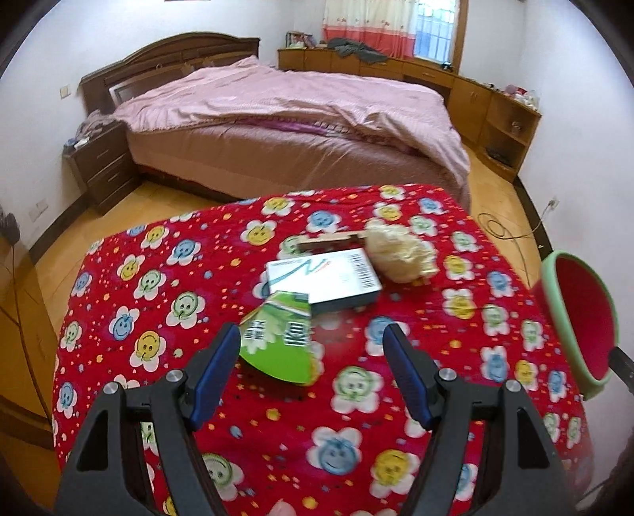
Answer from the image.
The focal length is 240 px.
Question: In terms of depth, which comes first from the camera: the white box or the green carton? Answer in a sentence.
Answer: Out of the white box and the green carton, closest to the camera is the green carton.

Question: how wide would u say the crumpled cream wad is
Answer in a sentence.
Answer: The crumpled cream wad has a width of 4.7 cm.

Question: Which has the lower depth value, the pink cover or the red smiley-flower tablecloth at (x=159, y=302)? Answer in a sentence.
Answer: Checking the pink cover against the red smiley-flower tablecloth, the one with less depth is the red smiley-flower tablecloth.

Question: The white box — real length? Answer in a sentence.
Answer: The length of the white box is about 9.1 cm.

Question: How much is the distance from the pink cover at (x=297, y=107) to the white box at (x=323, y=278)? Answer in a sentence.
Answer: From the pink cover to the white box it is 80.3 cm.

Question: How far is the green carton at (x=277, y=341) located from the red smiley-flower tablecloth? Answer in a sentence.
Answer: Measured in 3D, the distance from the green carton to the red smiley-flower tablecloth is 13.2 cm.

